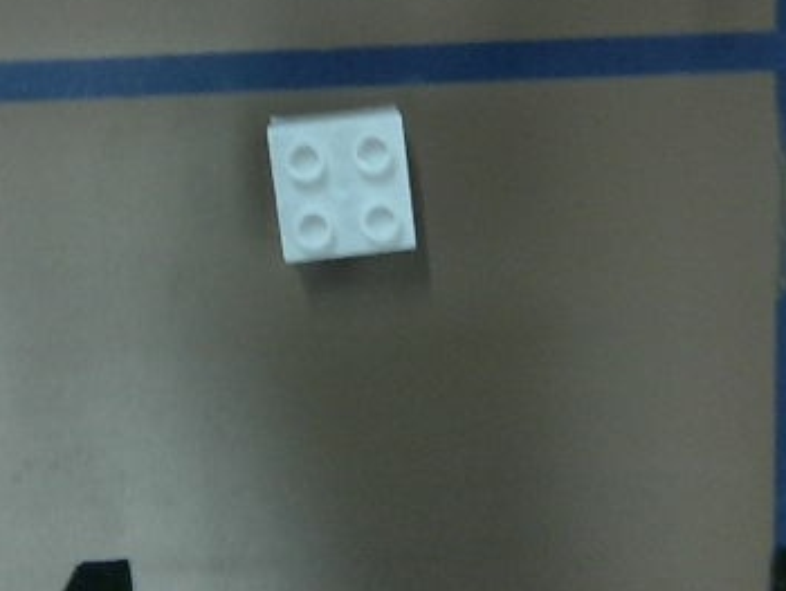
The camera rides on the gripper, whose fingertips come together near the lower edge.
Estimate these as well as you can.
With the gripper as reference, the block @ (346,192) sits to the left.
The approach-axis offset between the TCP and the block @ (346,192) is 9 centimetres.
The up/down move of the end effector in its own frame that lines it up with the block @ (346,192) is 5 centimetres up.
